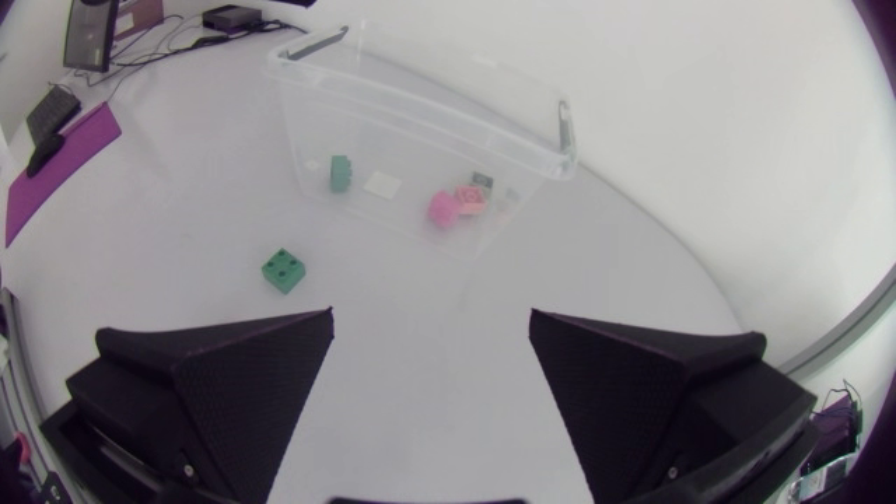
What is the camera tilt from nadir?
About 39 deg.

